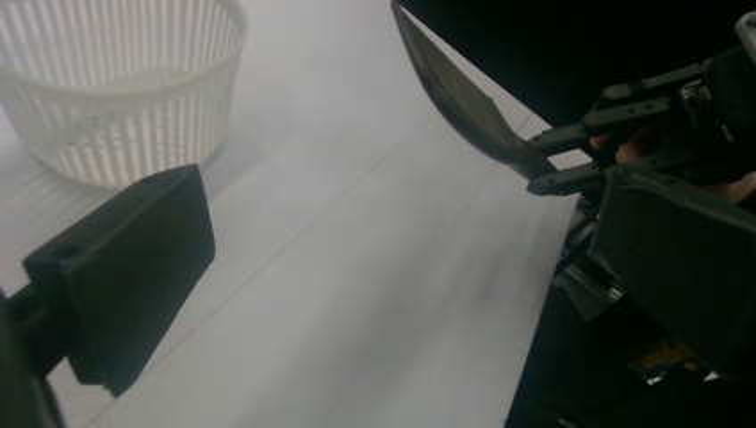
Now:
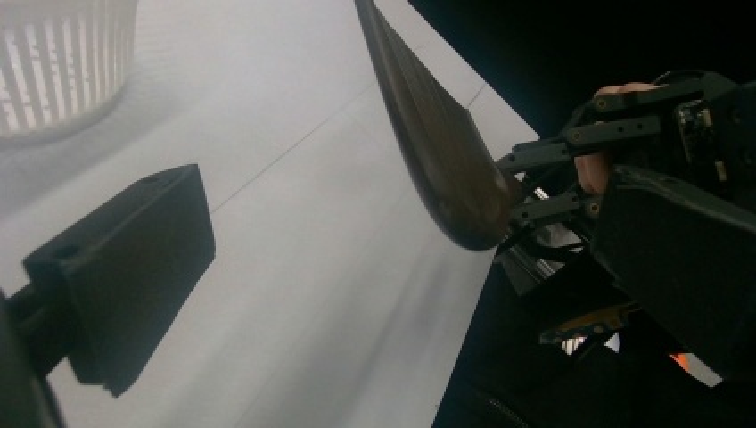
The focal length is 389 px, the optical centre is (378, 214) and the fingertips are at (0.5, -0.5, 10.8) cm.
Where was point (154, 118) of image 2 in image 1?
[243, 166]
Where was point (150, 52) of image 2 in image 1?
[241, 113]
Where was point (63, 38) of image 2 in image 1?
[179, 110]
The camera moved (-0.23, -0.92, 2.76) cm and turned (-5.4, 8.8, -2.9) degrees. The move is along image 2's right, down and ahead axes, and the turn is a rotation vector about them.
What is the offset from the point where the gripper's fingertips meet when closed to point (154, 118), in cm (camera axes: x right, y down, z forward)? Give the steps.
Match in image 1: (243, 166)
Lens distortion: small, but the point shifts too little to triangulate reliably
Estimated depth: about 24.6 cm
Right of the camera = (x - centre x) * depth / focal length = (154 - 378) * 24.6 / 389 = -14.2 cm
Down from the camera = (y - centre y) * depth / focal length = (118 - 214) * 24.6 / 389 = -6.1 cm
From the fingertips = (right, down, depth) - fingertips = (-14.2, -6.1, 24.6) - (0.5, -0.5, 10.8) = (-14.7, -5.6, 13.8) cm
Between the fingers? no
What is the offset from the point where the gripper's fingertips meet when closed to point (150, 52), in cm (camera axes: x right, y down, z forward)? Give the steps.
Match in image 1: (241, 113)
Lens distortion: small, but the point shifts too little to triangulate reliably
Estimated depth: about 26.5 cm
Right of the camera: about -15.7 cm
Down from the camera: about -11.2 cm
From the fingertips = (right, down, depth) - fingertips = (-15.7, -11.2, 26.5) - (0.5, -0.5, 10.8) = (-16.2, -10.7, 15.7) cm
Between the fingers? no
